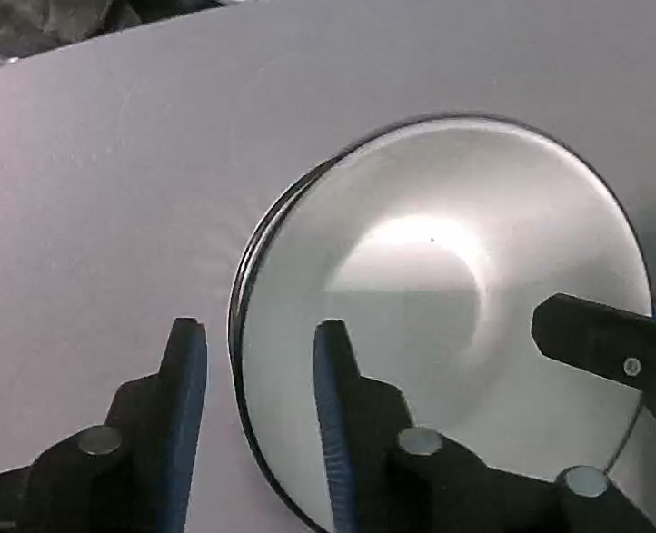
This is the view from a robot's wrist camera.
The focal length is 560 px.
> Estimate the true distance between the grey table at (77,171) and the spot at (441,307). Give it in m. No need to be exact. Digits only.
0.15
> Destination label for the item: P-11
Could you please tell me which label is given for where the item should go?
P-11
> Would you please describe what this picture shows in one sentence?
Black gripper fingers are positioned around and over a round, shiny, silvery object on a plain grey surface, with some dark material in the top left corner.
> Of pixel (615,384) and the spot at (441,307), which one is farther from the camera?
spot at (441,307)
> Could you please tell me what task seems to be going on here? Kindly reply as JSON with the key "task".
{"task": "gripping or handling a round, shiny metallic object by its rim"}
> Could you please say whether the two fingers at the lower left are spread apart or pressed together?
Spread apart
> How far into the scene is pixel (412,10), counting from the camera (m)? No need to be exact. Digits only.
0.24
